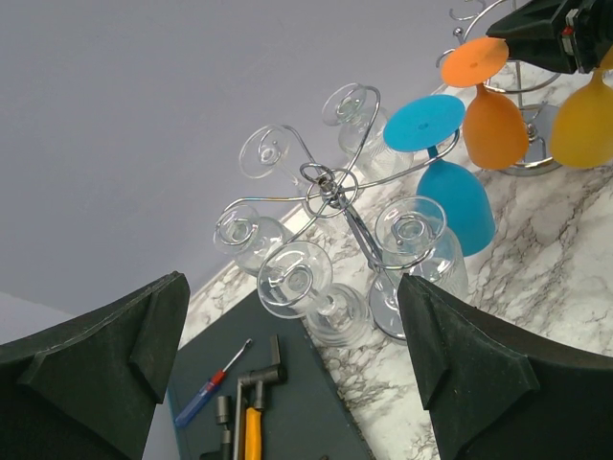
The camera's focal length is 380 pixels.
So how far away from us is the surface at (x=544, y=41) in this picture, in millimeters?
378 millimeters
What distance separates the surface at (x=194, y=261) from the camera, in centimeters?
82.0 centimeters
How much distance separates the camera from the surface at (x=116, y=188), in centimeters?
63.8 centimeters
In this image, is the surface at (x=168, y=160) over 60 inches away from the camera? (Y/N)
N
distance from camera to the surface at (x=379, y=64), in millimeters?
735 millimeters
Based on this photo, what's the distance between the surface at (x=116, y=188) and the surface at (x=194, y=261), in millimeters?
241 millimeters
